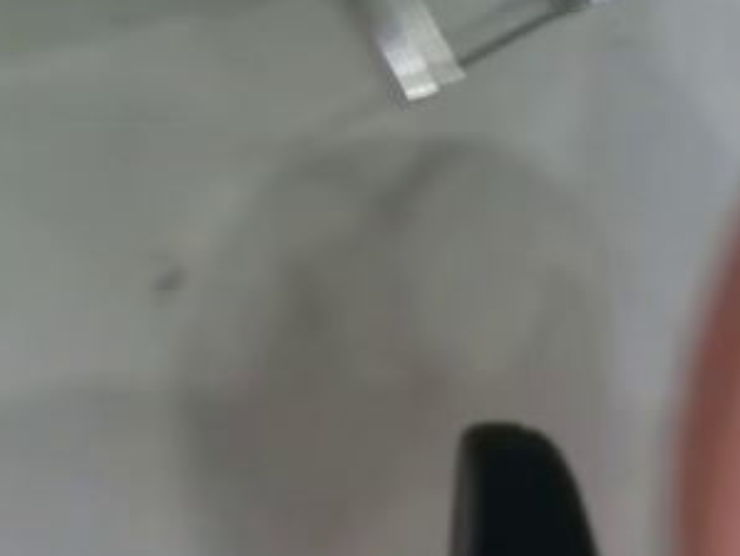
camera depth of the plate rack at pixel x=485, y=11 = 412 mm
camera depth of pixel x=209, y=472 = 313 mm
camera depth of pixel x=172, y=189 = 325 mm
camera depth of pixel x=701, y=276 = 452 mm
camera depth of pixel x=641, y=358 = 422 mm
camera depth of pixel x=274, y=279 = 339 mm
